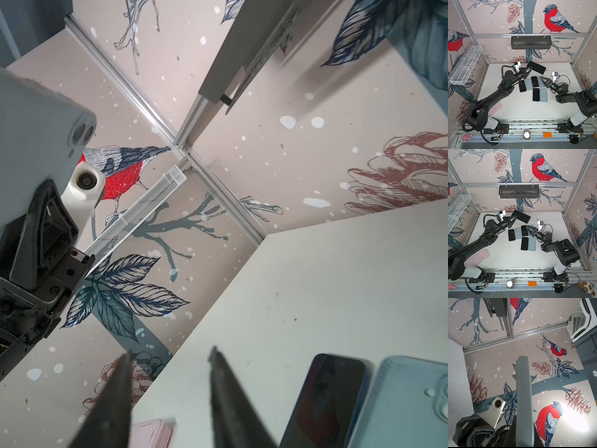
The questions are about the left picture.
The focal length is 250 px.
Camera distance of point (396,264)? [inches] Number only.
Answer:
17.1
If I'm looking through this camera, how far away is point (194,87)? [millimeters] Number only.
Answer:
657
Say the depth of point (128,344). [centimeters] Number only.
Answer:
70.6
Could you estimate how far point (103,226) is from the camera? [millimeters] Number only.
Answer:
718
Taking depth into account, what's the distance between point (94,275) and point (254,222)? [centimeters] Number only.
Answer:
54.3
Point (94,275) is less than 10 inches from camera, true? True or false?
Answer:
false
